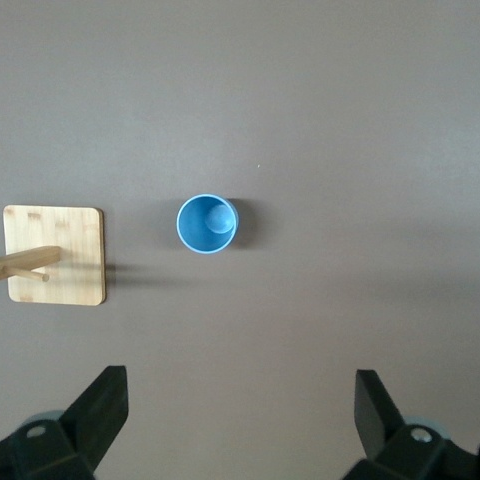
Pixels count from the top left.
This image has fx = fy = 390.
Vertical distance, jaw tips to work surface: 0.453 meters
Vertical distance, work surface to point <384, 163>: 0.000 meters
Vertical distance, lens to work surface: 0.606 meters
